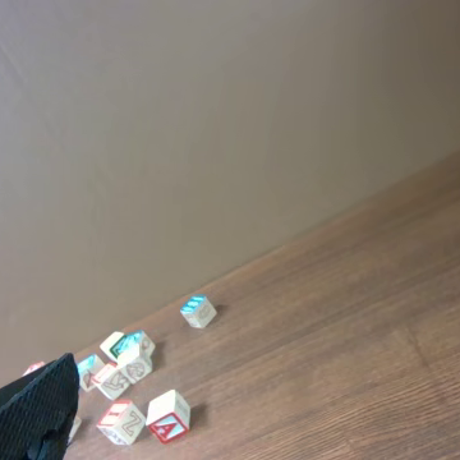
(1) What planar nudge makes the fingers point straight at the red-faced cube located at column 170, row 413, in inches? Tell me briefly.
Solution: Approximately 3.9 inches left and 9.4 inches down.
(2) Tell me how much farther the gripper must advance to line up with the red-faced cube located at column 170, row 413. In inches, please. Answer in a sentence.
Solution: The red-faced cube located at column 170, row 413 is 7.9 inches ahead.
